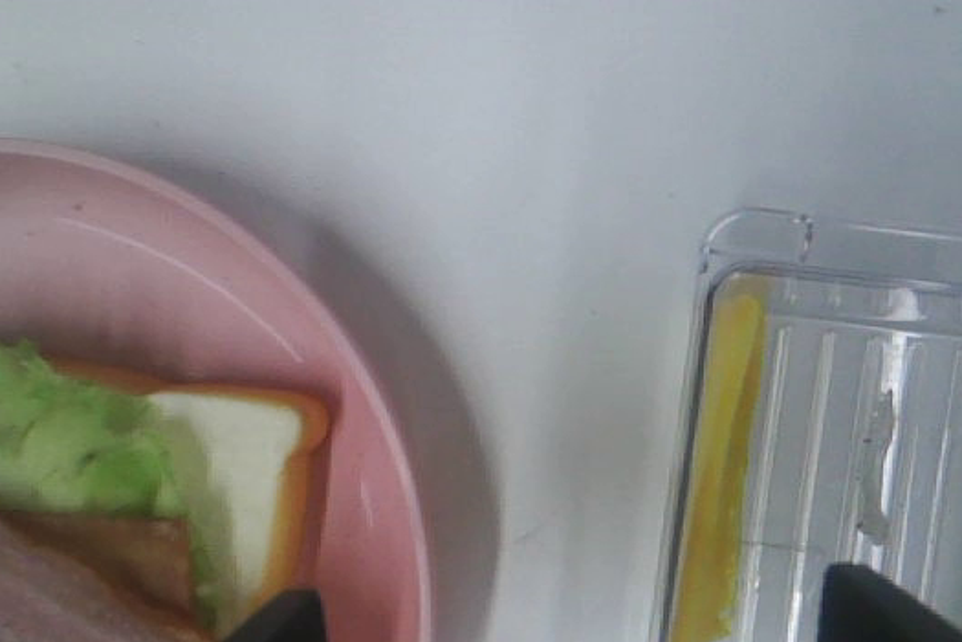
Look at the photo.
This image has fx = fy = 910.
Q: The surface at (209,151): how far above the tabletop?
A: approximately 0.0 centimeters
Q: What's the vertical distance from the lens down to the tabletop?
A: approximately 23.3 centimeters
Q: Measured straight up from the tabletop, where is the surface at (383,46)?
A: approximately 0.0 centimeters
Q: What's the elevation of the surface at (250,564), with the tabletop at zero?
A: approximately 2.5 centimeters
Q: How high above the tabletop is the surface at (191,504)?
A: approximately 2.9 centimeters
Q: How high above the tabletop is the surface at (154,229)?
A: approximately 1.5 centimeters
